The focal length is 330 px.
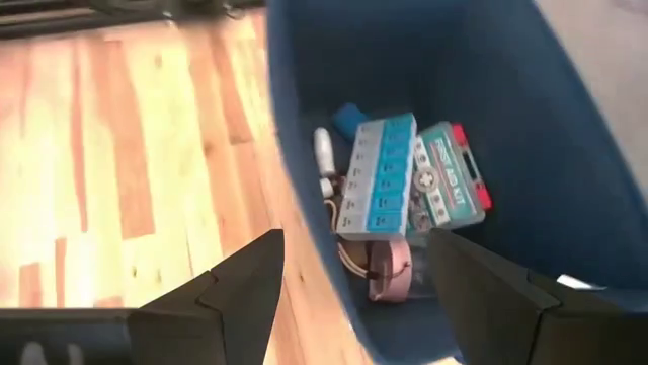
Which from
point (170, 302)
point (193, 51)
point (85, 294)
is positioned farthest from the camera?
point (193, 51)

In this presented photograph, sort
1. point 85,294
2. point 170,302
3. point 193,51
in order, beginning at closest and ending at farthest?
point 170,302
point 85,294
point 193,51

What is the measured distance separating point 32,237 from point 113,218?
107 mm

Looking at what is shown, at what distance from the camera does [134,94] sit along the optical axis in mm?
556

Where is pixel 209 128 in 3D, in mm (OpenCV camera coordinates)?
(-195, -95, 550)

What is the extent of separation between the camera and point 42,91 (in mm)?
540

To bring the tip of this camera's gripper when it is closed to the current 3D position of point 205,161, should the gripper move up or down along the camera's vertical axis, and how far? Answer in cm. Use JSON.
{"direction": "up", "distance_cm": 5.6}

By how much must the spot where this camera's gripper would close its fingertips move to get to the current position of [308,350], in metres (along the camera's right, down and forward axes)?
(-0.034, 0.209, 0.342)

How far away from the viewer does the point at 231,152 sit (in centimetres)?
53.9

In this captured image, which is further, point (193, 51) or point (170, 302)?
point (193, 51)

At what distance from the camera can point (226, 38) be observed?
24.38 inches

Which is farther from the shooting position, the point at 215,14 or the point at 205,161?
the point at 215,14

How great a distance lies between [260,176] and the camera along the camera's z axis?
0.530 meters

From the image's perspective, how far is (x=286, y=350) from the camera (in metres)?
0.448

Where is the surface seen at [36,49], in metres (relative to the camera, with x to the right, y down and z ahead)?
(-0.502, -0.236, 0.567)

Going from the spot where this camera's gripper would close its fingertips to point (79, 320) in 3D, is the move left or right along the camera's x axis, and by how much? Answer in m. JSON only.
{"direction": "left", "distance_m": 0.037}

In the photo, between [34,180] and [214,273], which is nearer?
[214,273]

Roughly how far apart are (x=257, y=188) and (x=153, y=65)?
0.301 metres

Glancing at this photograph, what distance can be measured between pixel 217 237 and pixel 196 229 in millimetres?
33

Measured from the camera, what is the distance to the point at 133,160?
51.6 centimetres

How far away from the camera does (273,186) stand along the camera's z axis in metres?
0.528

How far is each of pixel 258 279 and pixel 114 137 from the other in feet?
1.848

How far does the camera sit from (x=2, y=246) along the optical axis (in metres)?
0.453

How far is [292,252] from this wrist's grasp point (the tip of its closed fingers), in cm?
39.9

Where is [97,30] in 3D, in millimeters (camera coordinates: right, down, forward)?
(-416, -282, 594)

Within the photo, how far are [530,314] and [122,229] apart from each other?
1.765 ft
